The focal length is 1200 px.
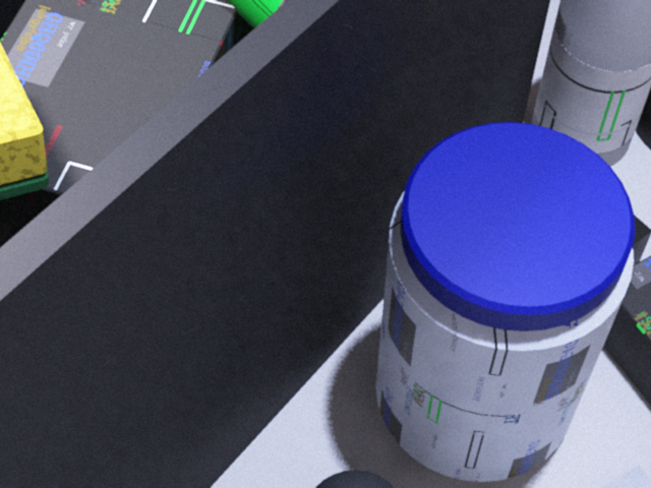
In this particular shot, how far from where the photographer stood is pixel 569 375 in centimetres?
42.5

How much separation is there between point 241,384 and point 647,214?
0.230 meters

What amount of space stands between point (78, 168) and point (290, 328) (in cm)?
10.2

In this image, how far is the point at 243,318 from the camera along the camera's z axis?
0.424 metres

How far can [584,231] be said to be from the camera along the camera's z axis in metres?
0.399

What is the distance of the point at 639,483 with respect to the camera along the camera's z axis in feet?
1.618

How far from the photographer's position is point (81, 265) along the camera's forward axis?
314 mm

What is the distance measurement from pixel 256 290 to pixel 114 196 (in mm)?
118

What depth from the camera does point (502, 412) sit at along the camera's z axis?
437 millimetres

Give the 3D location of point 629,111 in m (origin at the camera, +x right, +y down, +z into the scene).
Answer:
(0.141, -0.062, 0.553)

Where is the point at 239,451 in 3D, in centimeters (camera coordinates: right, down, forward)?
(-3.6, 8.7, 50.3)

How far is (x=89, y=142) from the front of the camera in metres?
0.448

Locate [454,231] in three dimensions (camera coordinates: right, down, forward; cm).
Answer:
(4.3, -0.4, 39.9)

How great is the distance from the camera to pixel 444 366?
1.384 ft

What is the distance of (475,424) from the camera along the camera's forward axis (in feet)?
1.471
